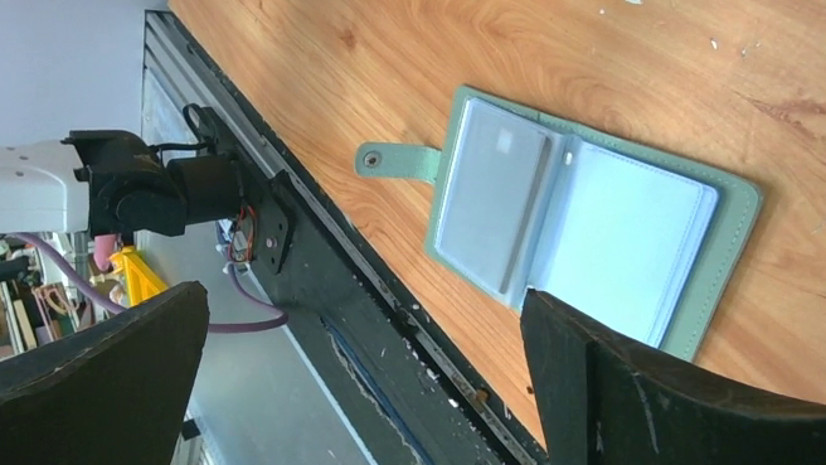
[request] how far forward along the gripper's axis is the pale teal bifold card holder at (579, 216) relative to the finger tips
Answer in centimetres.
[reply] approx. 8.1 centimetres
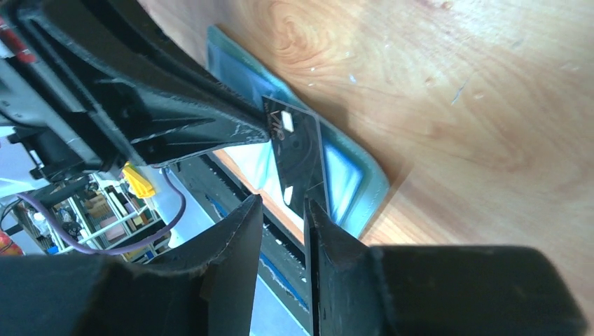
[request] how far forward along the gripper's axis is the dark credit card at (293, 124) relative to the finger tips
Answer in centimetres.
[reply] approx. 4.3 centimetres
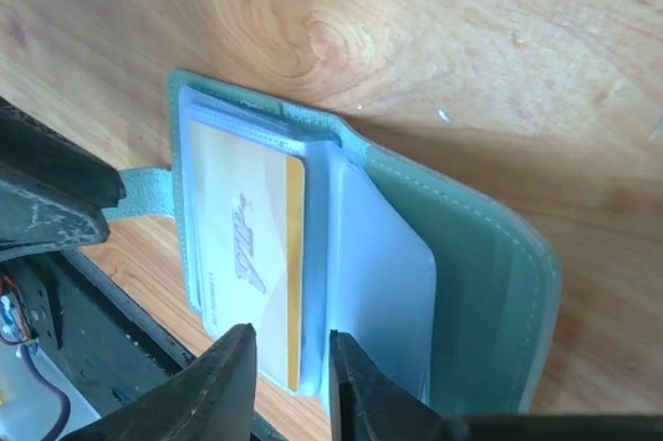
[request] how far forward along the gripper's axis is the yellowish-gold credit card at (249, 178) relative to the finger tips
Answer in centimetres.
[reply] approx. 4.5 centimetres
